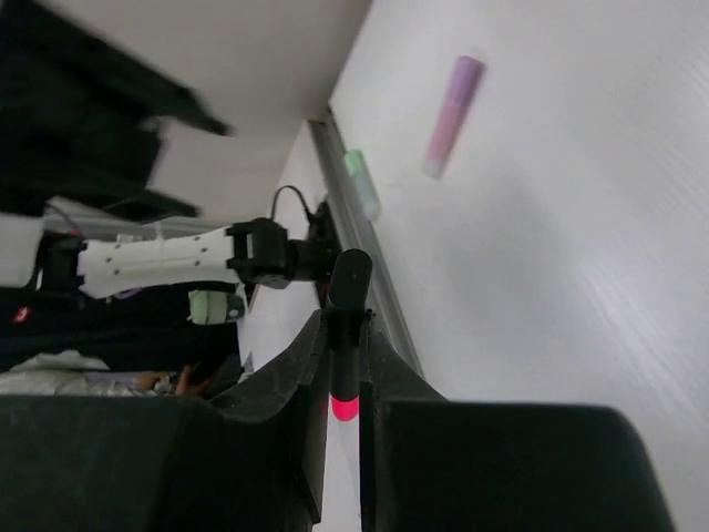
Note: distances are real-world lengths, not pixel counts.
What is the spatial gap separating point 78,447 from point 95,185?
238 millimetres

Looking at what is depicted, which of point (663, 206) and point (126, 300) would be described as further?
point (126, 300)

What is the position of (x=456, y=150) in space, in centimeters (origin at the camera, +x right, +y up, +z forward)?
(9.2, 11.2, 43.4)

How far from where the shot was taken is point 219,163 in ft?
2.720

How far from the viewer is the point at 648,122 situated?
0.897ft

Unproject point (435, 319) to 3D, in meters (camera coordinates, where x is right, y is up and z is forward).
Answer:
(0.073, -0.058, 0.445)

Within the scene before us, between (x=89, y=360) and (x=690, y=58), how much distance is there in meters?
1.435

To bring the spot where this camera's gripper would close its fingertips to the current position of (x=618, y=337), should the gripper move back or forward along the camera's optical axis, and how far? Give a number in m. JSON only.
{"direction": "forward", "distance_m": 0.132}

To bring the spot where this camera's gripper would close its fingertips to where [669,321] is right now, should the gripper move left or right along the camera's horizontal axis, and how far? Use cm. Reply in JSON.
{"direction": "right", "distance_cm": 18.7}

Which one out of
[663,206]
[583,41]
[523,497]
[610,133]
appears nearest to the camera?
[523,497]

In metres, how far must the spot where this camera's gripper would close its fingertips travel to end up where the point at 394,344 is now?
0.371

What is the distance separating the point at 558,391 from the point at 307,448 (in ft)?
0.999

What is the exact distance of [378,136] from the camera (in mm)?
573

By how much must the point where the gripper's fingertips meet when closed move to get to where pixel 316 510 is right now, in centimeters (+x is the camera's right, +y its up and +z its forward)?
(-0.3, -2.6, -7.1)

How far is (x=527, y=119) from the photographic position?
0.357 meters

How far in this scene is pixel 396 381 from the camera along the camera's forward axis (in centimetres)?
8.5

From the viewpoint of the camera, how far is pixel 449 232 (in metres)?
0.436

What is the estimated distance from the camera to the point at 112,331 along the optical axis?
1180 mm

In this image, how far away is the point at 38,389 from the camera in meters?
1.151

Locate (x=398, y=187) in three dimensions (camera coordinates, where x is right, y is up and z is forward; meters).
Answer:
(0.041, 0.090, 0.524)

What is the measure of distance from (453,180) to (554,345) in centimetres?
19.1

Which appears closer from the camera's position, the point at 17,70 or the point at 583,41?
the point at 17,70

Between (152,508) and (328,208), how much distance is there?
65.5 cm

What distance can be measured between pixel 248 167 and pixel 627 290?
2.387 feet

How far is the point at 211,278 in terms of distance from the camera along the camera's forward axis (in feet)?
1.895

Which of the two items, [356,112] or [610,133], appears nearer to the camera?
[610,133]

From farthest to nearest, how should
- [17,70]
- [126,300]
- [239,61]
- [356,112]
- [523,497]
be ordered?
[126,300]
[239,61]
[356,112]
[17,70]
[523,497]
